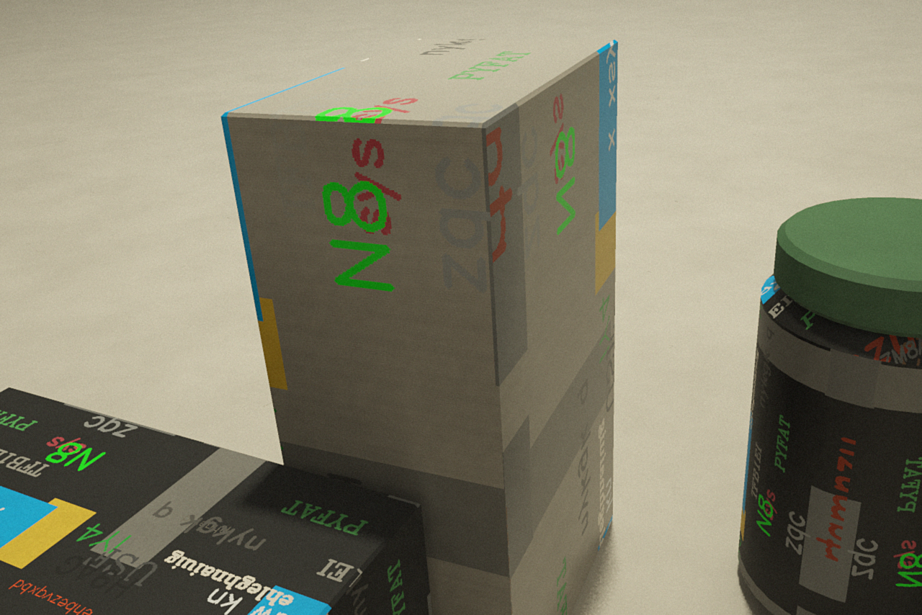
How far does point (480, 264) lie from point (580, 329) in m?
0.075

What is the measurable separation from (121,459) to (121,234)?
1.455ft

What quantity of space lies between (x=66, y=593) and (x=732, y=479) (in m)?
0.240

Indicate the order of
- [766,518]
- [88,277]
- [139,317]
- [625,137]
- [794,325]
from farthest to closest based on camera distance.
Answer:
[625,137] > [88,277] > [139,317] > [766,518] > [794,325]

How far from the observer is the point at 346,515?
21.2cm

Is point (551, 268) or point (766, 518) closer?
point (551, 268)

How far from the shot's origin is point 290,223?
20.0cm

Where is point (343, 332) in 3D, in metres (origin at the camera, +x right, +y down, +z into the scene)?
(-0.028, 0.006, 0.208)

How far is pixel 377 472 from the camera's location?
0.222m

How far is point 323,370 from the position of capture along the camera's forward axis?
0.706 ft

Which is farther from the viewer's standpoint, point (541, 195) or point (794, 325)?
point (794, 325)

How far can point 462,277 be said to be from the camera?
0.615 ft

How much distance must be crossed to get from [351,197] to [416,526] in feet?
0.268

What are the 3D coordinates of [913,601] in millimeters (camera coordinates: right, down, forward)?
(124, 81, 243)

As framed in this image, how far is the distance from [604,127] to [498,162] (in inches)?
3.16

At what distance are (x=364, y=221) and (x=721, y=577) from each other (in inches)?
7.20

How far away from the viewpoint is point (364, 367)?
209mm

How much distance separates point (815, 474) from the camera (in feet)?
0.787

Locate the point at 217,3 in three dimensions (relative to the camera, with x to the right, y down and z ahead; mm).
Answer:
(-578, -722, 2109)

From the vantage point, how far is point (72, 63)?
4.630 ft

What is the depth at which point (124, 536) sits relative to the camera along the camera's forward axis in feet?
0.689

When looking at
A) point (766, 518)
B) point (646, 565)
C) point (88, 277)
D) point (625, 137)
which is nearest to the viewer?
point (766, 518)
